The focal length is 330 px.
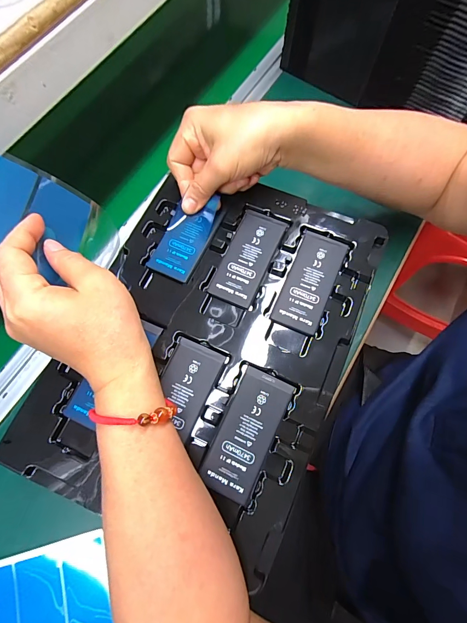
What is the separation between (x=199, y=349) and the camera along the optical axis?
11.25 inches

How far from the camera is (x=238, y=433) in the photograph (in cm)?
26.2

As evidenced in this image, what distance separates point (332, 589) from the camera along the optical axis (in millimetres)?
384

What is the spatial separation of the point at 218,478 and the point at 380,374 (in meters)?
0.314

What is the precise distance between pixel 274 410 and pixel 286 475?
1.95 inches

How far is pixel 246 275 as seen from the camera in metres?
0.314

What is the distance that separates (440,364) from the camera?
292 millimetres

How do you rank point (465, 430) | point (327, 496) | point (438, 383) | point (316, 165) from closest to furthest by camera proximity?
point (465, 430)
point (438, 383)
point (316, 165)
point (327, 496)

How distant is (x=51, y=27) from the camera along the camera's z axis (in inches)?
9.99

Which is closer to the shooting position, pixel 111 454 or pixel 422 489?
pixel 111 454

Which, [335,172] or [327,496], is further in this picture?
[327,496]

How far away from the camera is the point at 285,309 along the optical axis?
0.302 m

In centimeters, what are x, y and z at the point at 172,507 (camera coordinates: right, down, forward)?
(-3.7, 12.0, 19.2)

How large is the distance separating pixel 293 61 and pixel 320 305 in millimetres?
513

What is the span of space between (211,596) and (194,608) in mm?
11

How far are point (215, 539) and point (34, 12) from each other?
383 millimetres

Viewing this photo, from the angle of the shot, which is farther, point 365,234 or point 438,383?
point 365,234

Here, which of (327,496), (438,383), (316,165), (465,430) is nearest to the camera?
(465,430)

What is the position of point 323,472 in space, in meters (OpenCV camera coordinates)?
(0.136, 0.247, 0.496)

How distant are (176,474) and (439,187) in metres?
0.363

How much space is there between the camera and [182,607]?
17.4 cm

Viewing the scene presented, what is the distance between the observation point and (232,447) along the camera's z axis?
25.8 cm

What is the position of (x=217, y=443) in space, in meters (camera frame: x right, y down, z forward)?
(-0.014, 0.108, 0.261)
